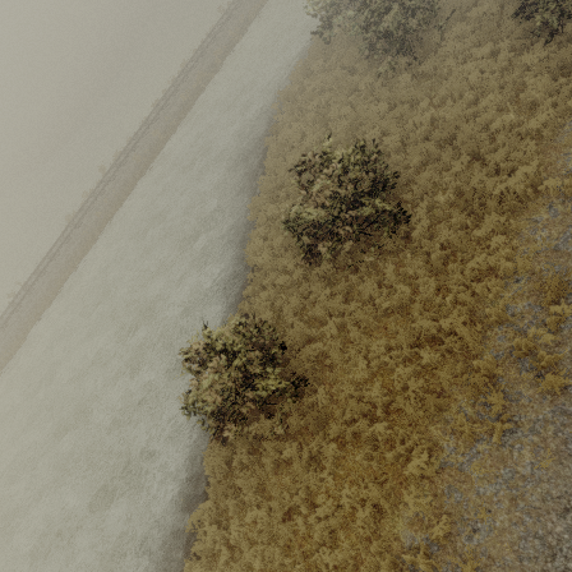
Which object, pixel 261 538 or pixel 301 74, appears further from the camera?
pixel 301 74

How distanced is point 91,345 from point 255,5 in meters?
29.4

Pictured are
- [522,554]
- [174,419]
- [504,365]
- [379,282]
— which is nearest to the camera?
[522,554]

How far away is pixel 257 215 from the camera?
1674cm

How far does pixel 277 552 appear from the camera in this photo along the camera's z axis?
8492 millimetres

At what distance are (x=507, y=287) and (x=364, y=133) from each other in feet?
27.9

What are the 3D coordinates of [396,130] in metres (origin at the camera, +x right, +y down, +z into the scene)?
(3.50, -5.05, 14.11)

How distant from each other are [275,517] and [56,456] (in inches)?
465

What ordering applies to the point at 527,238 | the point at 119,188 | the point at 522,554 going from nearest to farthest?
the point at 522,554
the point at 527,238
the point at 119,188

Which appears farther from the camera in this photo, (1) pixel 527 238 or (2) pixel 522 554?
(1) pixel 527 238

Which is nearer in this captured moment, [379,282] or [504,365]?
[504,365]

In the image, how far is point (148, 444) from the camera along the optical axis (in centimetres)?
1312

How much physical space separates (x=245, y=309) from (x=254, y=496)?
224 inches

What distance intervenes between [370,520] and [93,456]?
11085 millimetres

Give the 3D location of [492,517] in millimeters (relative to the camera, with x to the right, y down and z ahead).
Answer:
(3425, 3925, 7189)

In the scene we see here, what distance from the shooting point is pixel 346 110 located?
1664 centimetres

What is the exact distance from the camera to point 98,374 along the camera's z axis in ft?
56.9

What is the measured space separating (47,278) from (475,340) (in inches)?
1031

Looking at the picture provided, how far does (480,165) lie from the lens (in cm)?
1171

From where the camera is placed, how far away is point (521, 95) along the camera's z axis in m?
12.1

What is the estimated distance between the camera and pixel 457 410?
8529mm

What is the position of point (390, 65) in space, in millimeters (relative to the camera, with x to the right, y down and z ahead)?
(3780, -8250, 16290)
